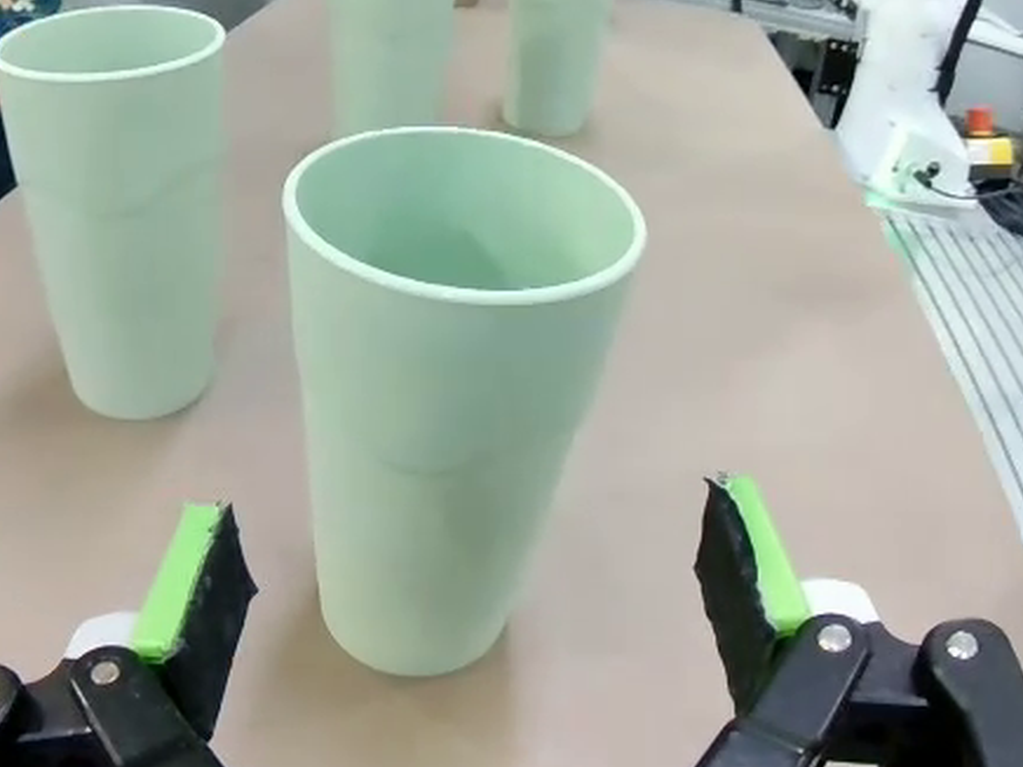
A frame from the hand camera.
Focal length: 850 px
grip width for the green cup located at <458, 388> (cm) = 7.3
